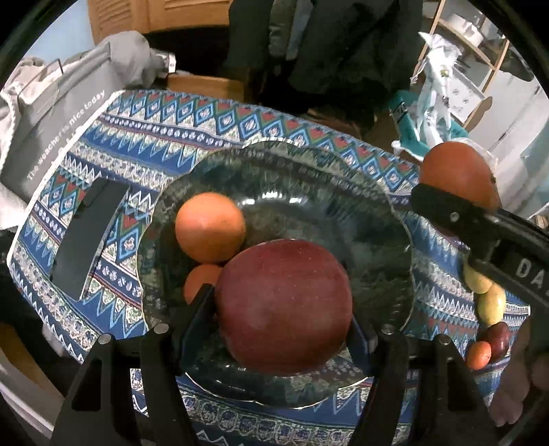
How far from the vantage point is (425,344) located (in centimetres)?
6.0

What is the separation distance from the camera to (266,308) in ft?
0.249

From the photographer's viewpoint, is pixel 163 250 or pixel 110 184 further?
pixel 110 184

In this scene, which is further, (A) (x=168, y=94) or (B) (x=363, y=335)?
(A) (x=168, y=94)

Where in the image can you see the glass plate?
[392, 215]

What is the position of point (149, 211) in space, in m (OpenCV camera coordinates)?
(-0.145, -0.023, 0.217)

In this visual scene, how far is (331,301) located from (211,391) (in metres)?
0.108

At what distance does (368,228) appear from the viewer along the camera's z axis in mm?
206

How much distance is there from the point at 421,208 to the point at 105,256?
29.5 cm

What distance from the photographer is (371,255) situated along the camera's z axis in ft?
0.670

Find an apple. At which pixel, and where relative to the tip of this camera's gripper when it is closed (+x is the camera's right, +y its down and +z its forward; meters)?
[285,305], offset (0.005, -0.007, -0.055)

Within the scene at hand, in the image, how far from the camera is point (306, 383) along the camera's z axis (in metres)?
0.159

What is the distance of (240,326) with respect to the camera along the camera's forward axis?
7.9 cm

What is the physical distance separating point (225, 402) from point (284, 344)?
132 mm

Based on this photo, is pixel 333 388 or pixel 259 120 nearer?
pixel 333 388

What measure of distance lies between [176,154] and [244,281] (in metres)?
0.236

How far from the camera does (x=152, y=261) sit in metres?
0.173

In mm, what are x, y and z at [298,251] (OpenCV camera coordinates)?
(11, 9, 90)

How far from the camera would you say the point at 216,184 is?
0.213 meters
